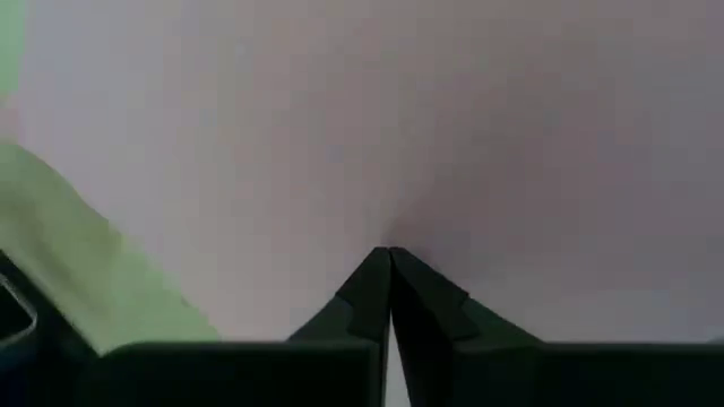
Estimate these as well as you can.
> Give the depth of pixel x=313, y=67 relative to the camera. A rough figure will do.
10 centimetres.
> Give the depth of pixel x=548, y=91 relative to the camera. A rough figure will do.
8 centimetres.
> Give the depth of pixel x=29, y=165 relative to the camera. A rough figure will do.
18 centimetres.
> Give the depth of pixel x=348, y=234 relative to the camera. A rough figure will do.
12 centimetres.
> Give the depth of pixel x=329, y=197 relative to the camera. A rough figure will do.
12 centimetres.
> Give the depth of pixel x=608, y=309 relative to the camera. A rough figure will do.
9 centimetres.
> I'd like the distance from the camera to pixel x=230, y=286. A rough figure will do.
15 centimetres.
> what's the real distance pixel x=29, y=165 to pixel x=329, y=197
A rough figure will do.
16 centimetres.
